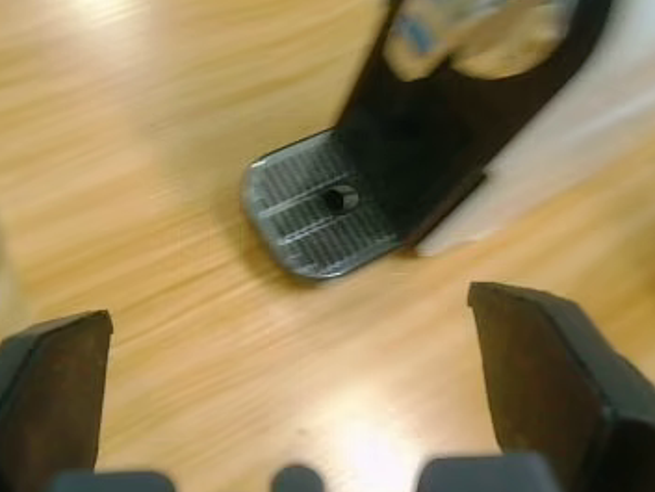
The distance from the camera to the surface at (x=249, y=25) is forty-one centimetres.
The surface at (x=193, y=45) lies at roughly thirty-eight centimetres from the camera.
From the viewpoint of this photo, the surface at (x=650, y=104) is thirty centimetres away.
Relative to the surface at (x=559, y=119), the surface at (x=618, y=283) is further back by seventeen centimetres.
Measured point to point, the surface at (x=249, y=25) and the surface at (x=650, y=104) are twenty-five centimetres apart.
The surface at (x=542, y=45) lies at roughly twenty-two centimetres from the camera.
